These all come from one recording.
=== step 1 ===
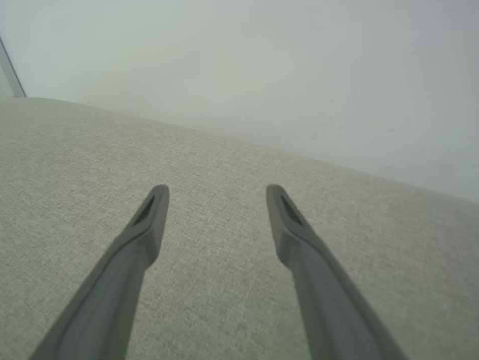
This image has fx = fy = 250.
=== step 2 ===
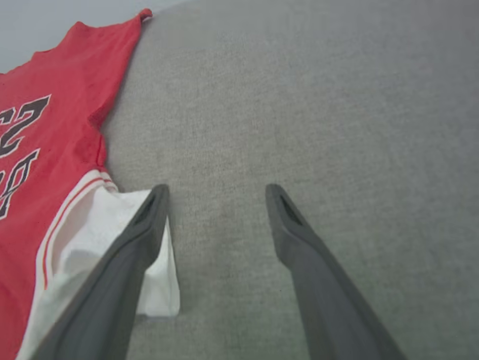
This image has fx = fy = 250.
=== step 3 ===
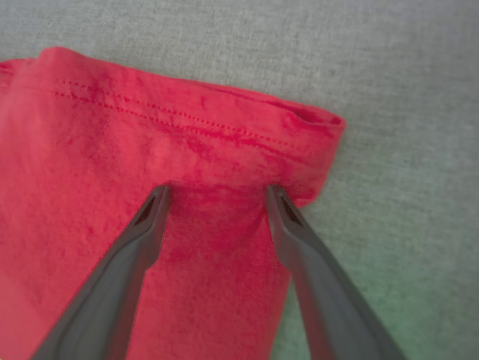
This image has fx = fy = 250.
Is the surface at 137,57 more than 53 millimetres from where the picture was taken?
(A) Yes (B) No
(A) Yes
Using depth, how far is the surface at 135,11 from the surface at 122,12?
7 millimetres
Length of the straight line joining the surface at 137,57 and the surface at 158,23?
20 millimetres
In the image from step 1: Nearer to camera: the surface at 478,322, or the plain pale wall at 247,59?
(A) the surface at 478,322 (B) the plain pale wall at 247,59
(A) the surface at 478,322
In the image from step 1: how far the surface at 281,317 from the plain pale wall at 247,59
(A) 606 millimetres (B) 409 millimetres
(B) 409 millimetres
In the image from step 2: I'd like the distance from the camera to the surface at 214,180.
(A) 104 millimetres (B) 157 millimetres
(B) 157 millimetres
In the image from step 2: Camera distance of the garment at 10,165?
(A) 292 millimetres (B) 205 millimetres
(B) 205 millimetres
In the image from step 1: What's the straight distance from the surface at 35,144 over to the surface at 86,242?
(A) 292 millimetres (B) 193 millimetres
(B) 193 millimetres
